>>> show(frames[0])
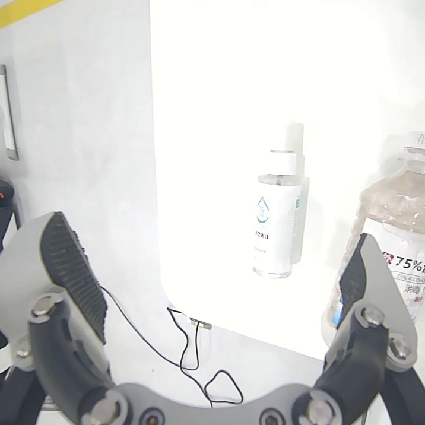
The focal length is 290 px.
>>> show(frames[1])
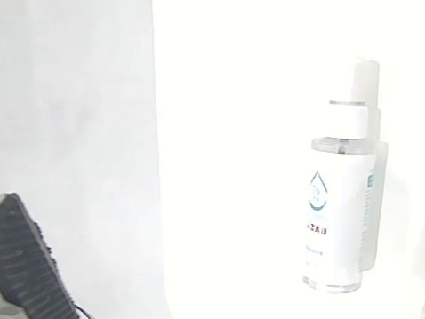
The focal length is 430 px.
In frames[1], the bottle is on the right.
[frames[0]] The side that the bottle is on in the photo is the right.
